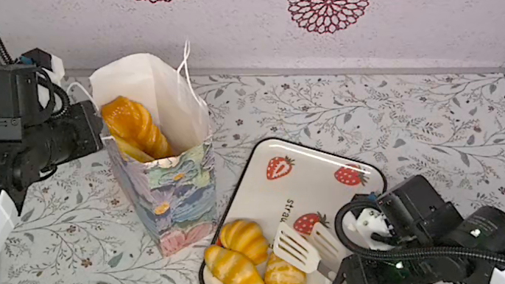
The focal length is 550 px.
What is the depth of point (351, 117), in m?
1.17
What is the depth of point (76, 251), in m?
0.97
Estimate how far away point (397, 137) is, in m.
1.13
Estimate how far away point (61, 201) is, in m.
1.03
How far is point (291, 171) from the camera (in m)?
1.07
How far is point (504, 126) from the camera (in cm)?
114.4
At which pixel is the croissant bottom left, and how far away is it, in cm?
(238, 274), 88.8 cm
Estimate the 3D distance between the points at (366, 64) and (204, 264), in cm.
63.3
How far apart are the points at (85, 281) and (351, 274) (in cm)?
46.8
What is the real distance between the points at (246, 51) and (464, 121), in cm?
49.3
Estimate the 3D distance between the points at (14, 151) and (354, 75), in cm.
87.4
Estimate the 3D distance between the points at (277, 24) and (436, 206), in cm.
66.5
